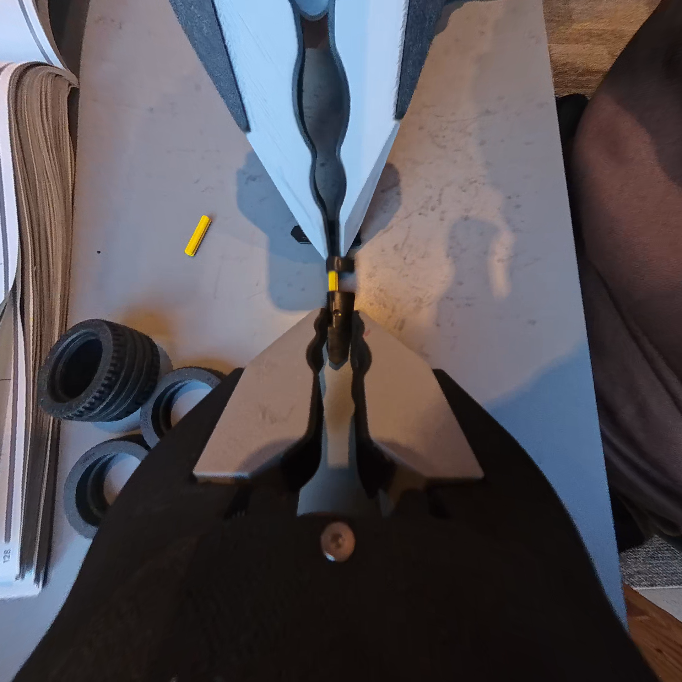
**Taking depth into account, what's the distance between the surface at (530, 421) and the surface at (58, 388)? In centimetres, please. Number only.**
22.2

**Of the surface at (58, 388) and the surface at (561, 320), which one is farther from the camera?**
surface at (561, 320)

**Could you check if the surface at (534, 61) is closer to the camera than 7.3 cm? (yes/no)**
No.

